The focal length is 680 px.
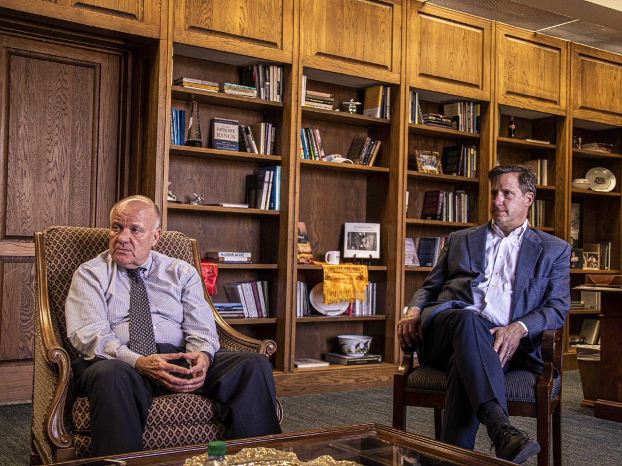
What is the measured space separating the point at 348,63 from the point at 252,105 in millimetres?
725

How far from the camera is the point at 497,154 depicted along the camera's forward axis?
562cm

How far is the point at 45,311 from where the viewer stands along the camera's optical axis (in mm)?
2309

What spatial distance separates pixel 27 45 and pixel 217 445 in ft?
10.8

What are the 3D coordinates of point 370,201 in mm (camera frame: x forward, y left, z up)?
(4974, -436, 233)

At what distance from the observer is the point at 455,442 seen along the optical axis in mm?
2373

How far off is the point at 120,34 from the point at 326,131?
5.24ft

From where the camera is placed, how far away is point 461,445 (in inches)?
93.1

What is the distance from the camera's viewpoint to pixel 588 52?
5.71m

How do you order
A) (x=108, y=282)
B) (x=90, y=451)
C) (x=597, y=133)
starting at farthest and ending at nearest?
(x=597, y=133)
(x=108, y=282)
(x=90, y=451)

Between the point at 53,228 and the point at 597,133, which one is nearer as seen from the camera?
the point at 53,228

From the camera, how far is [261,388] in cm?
227

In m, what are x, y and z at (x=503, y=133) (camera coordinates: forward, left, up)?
(5.73, -1.63, 0.85)

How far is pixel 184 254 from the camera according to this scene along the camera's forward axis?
2.80 meters

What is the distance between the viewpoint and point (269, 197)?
4364mm

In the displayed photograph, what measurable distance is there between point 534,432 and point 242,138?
2.45 meters

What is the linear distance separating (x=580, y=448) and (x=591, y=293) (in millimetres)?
2970

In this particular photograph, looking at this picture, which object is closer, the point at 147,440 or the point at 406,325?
the point at 147,440

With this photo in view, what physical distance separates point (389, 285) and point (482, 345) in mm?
2338

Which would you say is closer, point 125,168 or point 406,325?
point 406,325

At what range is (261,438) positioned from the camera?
1.73 m

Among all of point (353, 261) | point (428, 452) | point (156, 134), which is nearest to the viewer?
point (428, 452)

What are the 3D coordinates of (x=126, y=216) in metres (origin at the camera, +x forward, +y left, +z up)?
(2.45, 0.66, 0.06)
